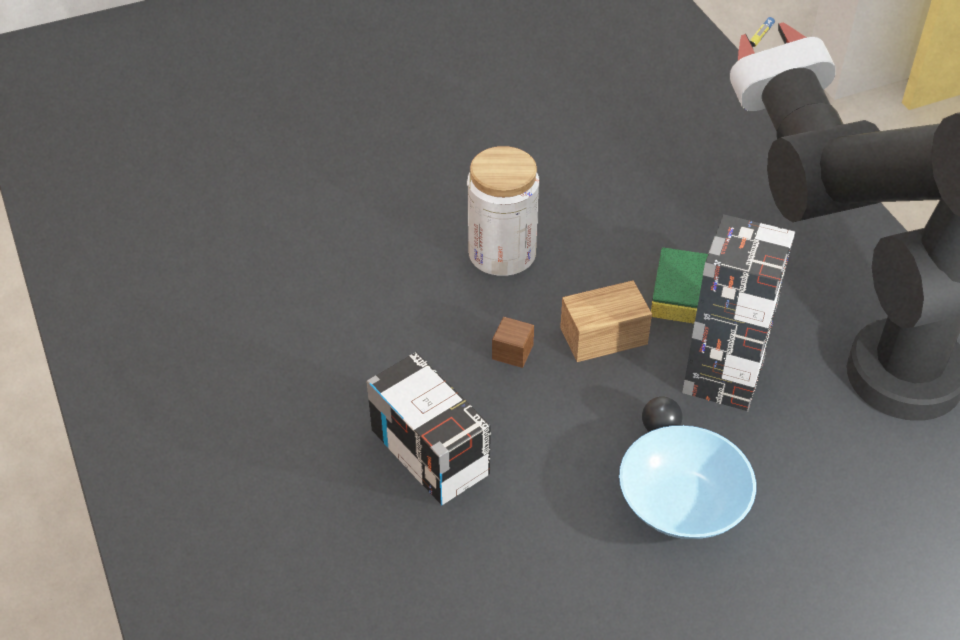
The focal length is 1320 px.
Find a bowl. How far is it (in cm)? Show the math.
Pixel: (687, 482)
Edges: (620, 482), (755, 482)
Size in pixels = 755 - 620 = 135 px
Physical size ≈ 13.5 cm
Distance = focal length * physical size / size in pixels = 1320 * 13.5 / 135 = 132.0 cm
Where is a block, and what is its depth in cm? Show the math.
Pixel: (605, 321)
Edges: (562, 331), (648, 310)
Size in pixels = sqrt((648 - 562)^2 + (331 - 310)^2) = 89 px
Physical size ≈ 10.0 cm
Distance = focal length * physical size / size in pixels = 1320 * 10.0 / 89 = 148.3 cm
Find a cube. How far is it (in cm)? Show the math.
Pixel: (512, 342)
Edges: (507, 362), (518, 321)
Size in pixels = sqrt((518 - 507)^2 + (362 - 321)^2) = 42 px
Physical size ≈ 4.8 cm
Distance = focal length * physical size / size in pixels = 1320 * 4.8 / 42 = 150.9 cm
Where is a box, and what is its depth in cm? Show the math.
Pixel: (736, 310)
Edges: (698, 303), (772, 321)
Size in pixels = sqrt((772 - 698)^2 + (321 - 303)^2) = 76 px
Physical size ≈ 7.5 cm
Distance = focal length * physical size / size in pixels = 1320 * 7.5 / 76 = 130.3 cm
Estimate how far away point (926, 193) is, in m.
1.28
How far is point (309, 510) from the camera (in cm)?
135.0
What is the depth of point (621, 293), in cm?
148.3
